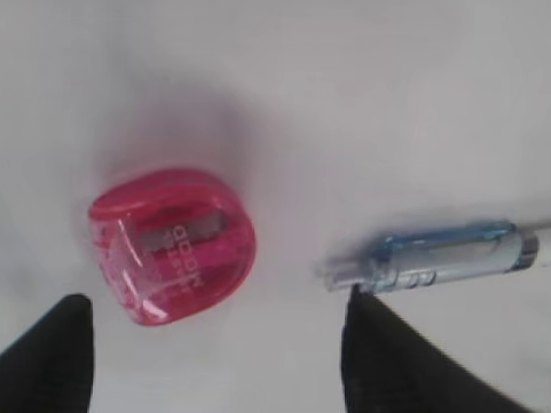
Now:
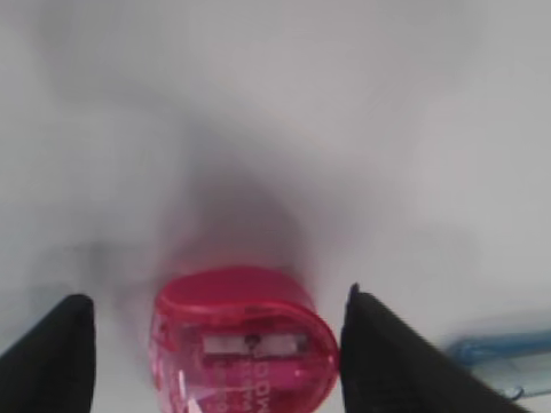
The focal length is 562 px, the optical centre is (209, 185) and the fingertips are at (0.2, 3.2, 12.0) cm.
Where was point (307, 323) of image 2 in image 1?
[226, 207]
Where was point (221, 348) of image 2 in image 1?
[154, 239]
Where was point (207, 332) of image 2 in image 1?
[141, 225]
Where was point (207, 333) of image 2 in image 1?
[142, 226]
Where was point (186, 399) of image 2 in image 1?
[133, 288]
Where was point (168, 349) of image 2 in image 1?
[112, 248]
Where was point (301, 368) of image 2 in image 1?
[225, 243]
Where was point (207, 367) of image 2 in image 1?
[146, 257]
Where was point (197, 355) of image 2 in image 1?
[136, 247]
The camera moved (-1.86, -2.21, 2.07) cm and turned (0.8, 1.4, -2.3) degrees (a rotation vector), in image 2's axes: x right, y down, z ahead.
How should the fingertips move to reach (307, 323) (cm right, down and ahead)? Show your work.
In image 1: (226, 207)
Lens distortion: small
Without the rotation = (226, 207) rotated by (-0.8, -1.4, 2.3) degrees = (211, 215)
Shift in y = 215 - 323 = -108 px
Pixels from centre = 215 - 185 = 30 px
Depth = (focal length * move down - pixels from centre * move ahead) / shift = (562 * (-2.21) - 30 * 2.07) / (-108) = (-1242.02 - 62.1) / (-108) = -1304.12 / (-108) = 12.1 cm
Right of the camera = (x - centre x) * depth / focal length = (307 - 209) * 12.1 / 562 = 2.1 cm
Down from the camera = (y - centre y) * depth / focal length = (323 - 185) * 12.1 / 562 = 3.0 cm
From the fingertips = (right, down, depth) - fingertips = (2.1, 3.0, 12.1) - (0.2, 3.2, 12.0) = (1.9, -0.2, 0.1) cm
Is that point where the fingertips would close? yes
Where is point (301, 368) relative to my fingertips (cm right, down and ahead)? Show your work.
In image 1: (225, 243)
Lens distortion: small
Without the rotation = (225, 243) rotated by (-0.8, -1.4, 2.3) degrees = (209, 251)
Shift in y = 251 - 368 = -117 px
Pixels from centre = 251 - 185 = 66 px
Depth = (focal length * move down - pixels from centre * move ahead) / shift = (562 * (-2.21) - 66 * 2.07) / (-117) = (-1242.02 - 136.62) / (-117) = -1378.64 / (-117) = 11.8 cm
Right of the camera = (x - centre x) * depth / focal length = (301 - 209) * 11.8 / 562 = 1.9 cm
Down from the camera = (y - centre y) * depth / focal length = (368 - 185) * 11.8 / 562 = 3.8 cm
From the fingertips = (right, down, depth) - fingertips = (1.9, 3.8, 11.8) - (0.2, 3.2, 12.0) = (1.7, 0.6, -0.2) cm
Is that point where the fingertips would close? yes
